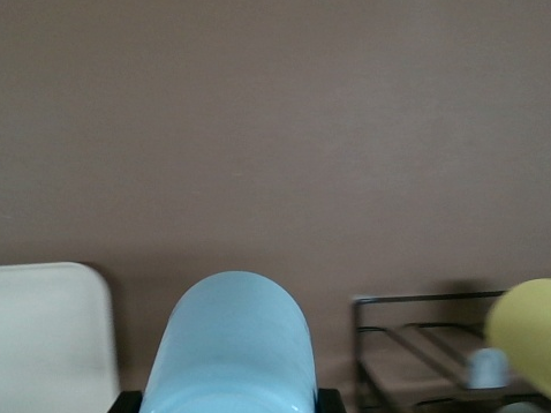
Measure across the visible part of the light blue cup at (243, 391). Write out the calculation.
Actual size: about 5.4 cm
Opposite edges: (145, 391), (315, 391)
Apparent size = 315 - 145 = 170 px
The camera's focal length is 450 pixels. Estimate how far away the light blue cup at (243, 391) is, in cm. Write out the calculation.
Depth = focal length * actual size / apparent size = 450 * 5.4 / 170 = 14.3 cm
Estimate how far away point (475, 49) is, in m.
0.404
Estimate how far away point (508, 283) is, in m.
0.429
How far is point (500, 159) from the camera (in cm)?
41.6
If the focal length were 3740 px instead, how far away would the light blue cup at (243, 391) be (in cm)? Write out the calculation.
Depth = focal length * actual size / apparent size = 3740 * 5.4 / 170 = 118.8 cm
